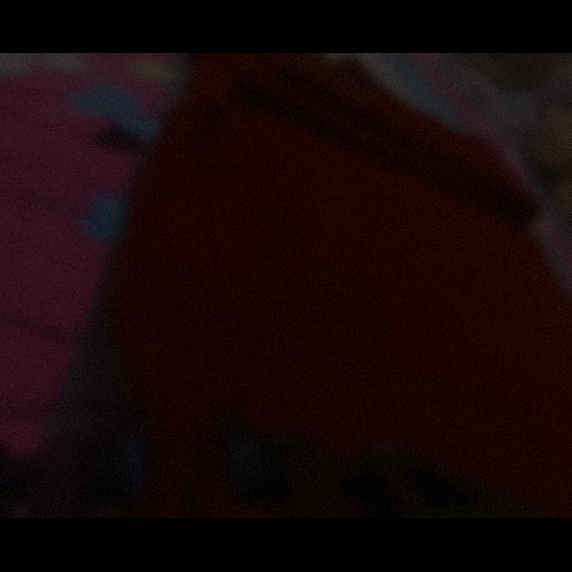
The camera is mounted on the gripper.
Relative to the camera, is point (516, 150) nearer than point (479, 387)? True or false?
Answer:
False.
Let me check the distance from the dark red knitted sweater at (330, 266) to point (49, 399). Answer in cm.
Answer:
About 17.3 centimetres.
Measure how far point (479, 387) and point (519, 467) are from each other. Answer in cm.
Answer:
About 5.7 centimetres.
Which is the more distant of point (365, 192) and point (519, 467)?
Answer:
Point (365, 192).
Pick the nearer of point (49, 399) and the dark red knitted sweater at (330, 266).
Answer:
Point (49, 399).
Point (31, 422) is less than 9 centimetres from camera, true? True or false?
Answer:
False.
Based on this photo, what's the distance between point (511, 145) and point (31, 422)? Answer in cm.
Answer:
About 120.9 centimetres.
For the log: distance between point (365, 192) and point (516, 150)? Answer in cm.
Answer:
About 92.9 centimetres.
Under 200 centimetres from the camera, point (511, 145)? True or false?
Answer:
True.
